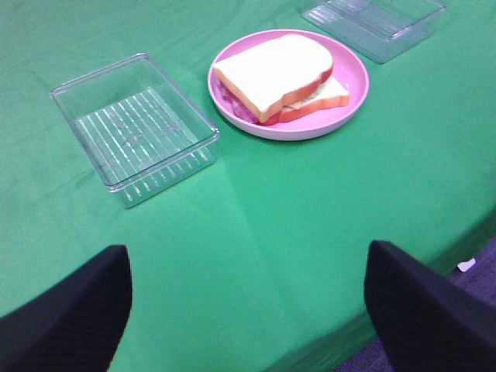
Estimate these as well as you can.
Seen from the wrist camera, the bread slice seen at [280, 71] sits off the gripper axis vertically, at 14 millimetres up.
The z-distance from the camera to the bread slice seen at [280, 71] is 499 millimetres.
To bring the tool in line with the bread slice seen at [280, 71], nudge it right.
